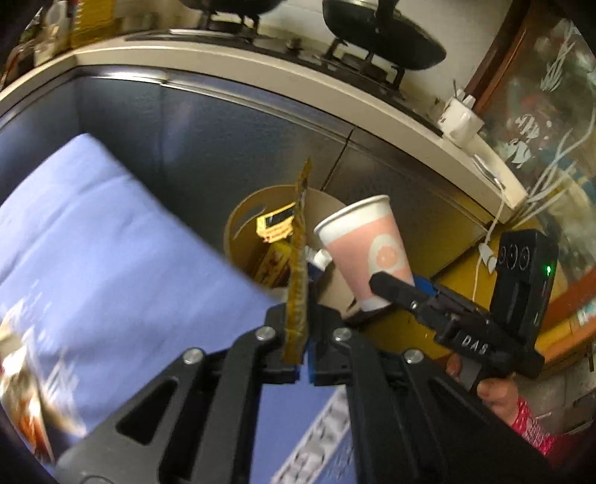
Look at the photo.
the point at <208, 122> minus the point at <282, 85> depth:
7.5 cm
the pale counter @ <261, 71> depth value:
27.6 cm
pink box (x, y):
no pink box in this image
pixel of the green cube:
not found
